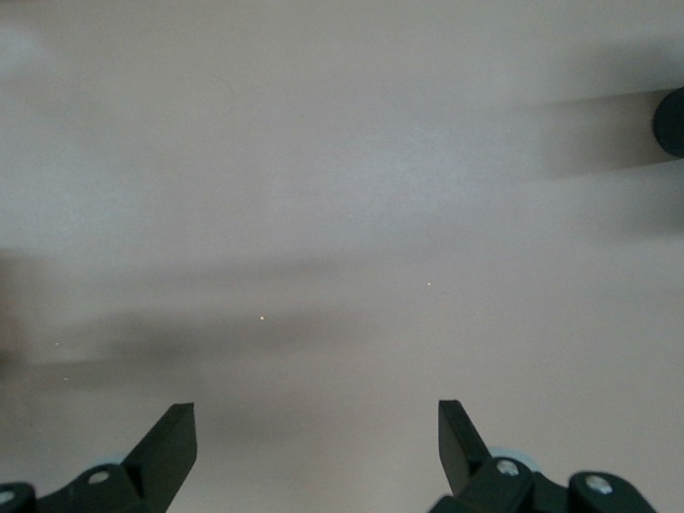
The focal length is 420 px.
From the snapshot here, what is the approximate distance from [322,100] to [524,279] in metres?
0.377

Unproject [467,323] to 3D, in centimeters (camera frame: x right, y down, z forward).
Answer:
(17.7, 9.4, 59.4)

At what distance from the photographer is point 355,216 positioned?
0.582m

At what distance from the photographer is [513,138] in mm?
564

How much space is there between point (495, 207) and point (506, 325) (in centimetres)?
16.9

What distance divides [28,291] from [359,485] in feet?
1.888

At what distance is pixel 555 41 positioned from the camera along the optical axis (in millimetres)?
548

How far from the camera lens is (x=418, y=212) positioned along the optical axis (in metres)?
0.579

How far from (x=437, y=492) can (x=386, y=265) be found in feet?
1.173

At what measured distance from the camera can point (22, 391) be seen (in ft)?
2.050

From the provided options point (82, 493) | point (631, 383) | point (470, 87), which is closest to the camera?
point (82, 493)

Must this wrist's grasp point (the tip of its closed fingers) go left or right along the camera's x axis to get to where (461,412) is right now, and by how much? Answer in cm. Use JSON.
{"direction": "right", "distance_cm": 5.2}

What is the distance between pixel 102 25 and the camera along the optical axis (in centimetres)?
56.2

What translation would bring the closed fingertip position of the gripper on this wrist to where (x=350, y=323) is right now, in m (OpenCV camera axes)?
(0.018, 0.034, 0.435)

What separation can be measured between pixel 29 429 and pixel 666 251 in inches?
38.49

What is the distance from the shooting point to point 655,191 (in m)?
0.566

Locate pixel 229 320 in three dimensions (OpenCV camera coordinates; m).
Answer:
(-0.169, 0.090, 0.603)

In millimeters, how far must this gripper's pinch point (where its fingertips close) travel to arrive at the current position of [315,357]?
452

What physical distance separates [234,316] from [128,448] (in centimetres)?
27.0

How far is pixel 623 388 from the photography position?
1.965 ft

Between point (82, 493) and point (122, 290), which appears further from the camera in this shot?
point (122, 290)

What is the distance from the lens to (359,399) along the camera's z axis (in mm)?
612

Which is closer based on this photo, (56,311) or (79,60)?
(79,60)

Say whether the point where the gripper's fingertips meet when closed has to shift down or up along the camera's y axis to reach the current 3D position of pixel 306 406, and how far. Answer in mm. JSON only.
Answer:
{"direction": "down", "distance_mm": 162}

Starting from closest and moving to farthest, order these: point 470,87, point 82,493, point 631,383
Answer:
point 82,493 → point 470,87 → point 631,383

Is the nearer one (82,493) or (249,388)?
(82,493)

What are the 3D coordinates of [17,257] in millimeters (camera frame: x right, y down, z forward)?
(-481, -2, 602)
